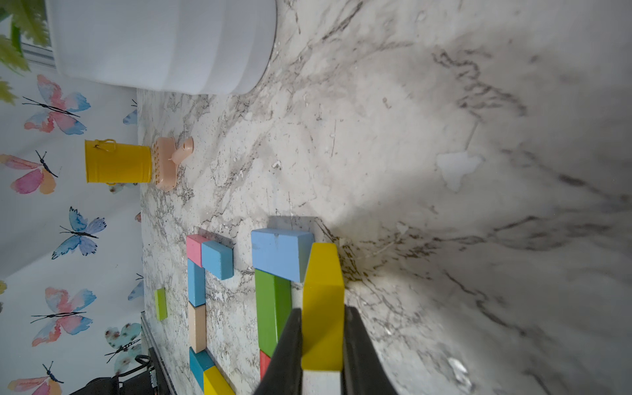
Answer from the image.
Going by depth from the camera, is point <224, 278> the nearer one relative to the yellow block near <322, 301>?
Nope.
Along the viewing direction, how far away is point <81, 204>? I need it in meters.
Roughly 0.661 meters.
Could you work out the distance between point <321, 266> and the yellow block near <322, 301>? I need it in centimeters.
Roughly 2.0 centimeters.
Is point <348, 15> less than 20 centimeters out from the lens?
Yep.
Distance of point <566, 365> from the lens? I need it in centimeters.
Roughly 7.1 centimeters.
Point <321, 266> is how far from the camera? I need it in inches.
Roughly 4.1 inches.
